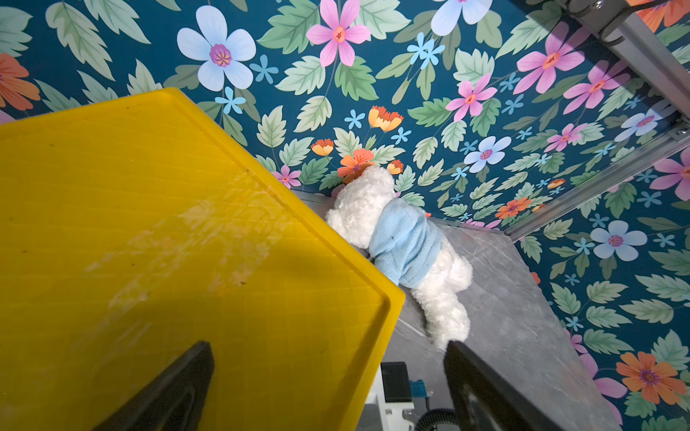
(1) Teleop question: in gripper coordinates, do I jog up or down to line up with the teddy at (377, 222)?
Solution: down
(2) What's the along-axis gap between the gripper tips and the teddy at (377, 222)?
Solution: 27.5 centimetres
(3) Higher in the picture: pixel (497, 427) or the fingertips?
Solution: the fingertips
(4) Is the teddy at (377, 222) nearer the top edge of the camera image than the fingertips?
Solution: yes
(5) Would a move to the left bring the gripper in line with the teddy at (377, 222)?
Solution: no
